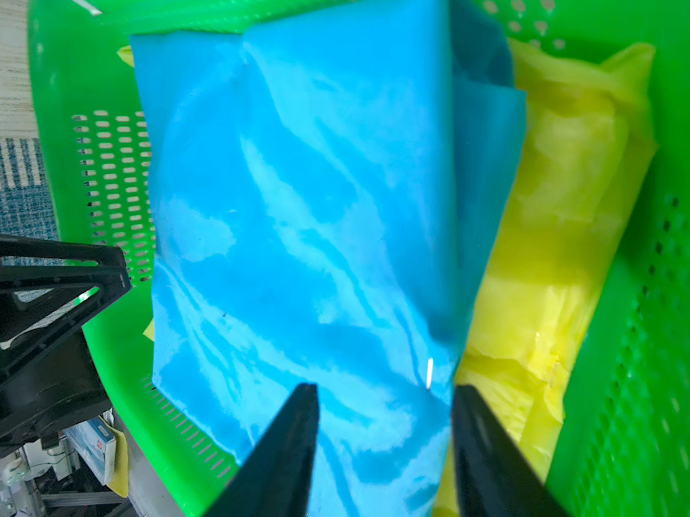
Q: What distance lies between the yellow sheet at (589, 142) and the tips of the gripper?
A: My estimate: 9.7 cm.
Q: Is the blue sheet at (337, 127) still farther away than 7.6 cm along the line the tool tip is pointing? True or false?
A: false
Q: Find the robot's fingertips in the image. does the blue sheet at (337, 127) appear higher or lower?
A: In the image, the blue sheet at (337, 127) appears higher than the robot's fingertips.
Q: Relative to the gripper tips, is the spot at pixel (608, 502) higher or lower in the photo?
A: The spot at pixel (608, 502) is lower in the photo.
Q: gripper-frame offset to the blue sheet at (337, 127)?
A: It's 1.7 cm to the left, 6.2 cm up and 5.0 cm forward in the gripper's frame.
